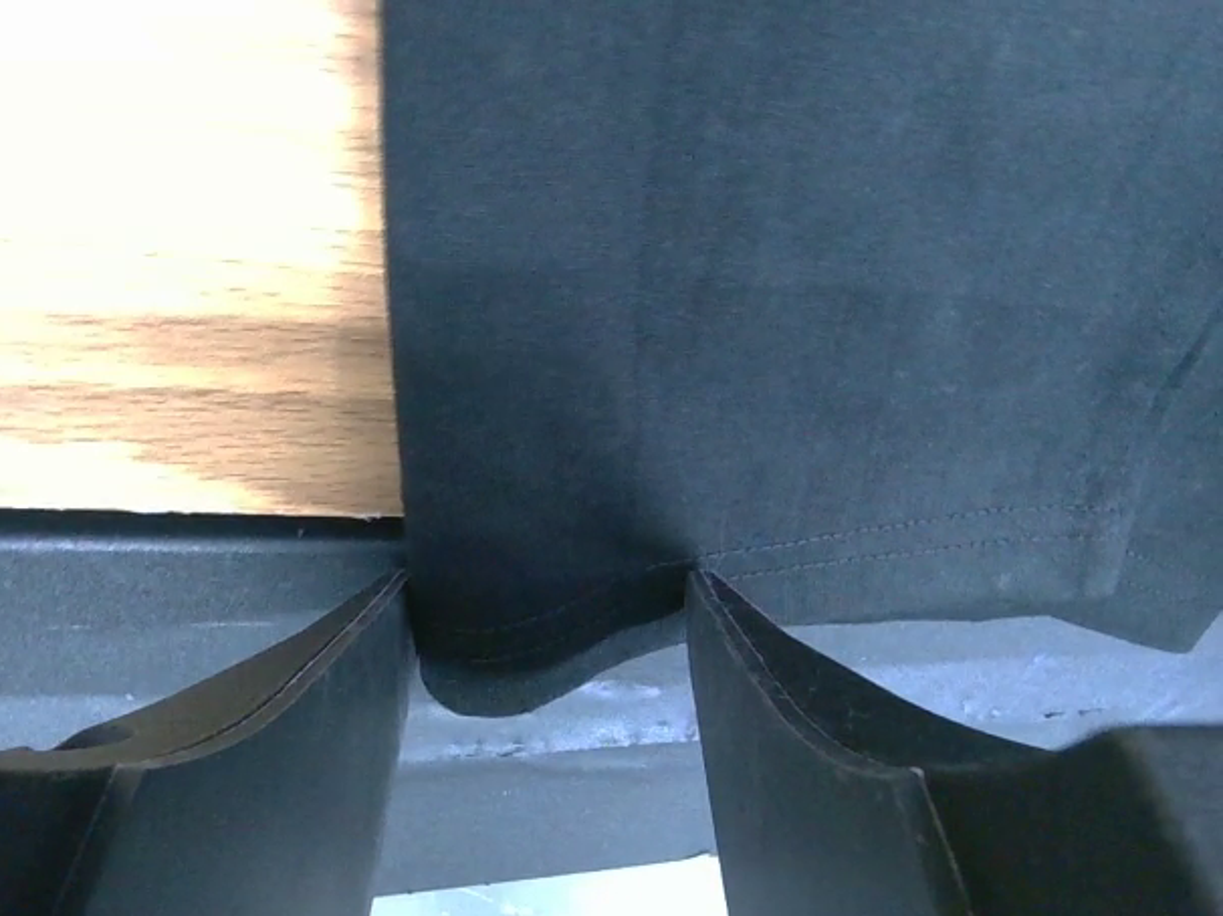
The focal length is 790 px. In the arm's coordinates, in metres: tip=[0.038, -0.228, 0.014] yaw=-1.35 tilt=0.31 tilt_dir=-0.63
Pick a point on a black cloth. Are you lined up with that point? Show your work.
Black cloth: at (816, 301)
Spot straight below the gripper: (548, 593)
Error right in the image ≈ 0.045 m
Error up in the image ≈ 0.054 m
Image right, in the arm's axes = (cos(yaw), sin(yaw)) = (cos(-1.35), sin(-1.35)) = (0.219, -0.976)
Image up, in the arm's axes = (-sin(yaw), cos(yaw)) = (0.976, 0.219)
Move = error right · image right + error up · image up = 0.045 · (0.219, -0.976) + 0.054 · (0.976, 0.219) = (0.063, -0.032) m
New position = tip + move = (0.038, -0.228) + (0.063, -0.032) = (0.101, -0.260) m
Distance to move = √(0.063² + (-0.032)²) = 0.071 m
Lined up (within 0.02 m)? 0.071 ≥ 0.02, so no
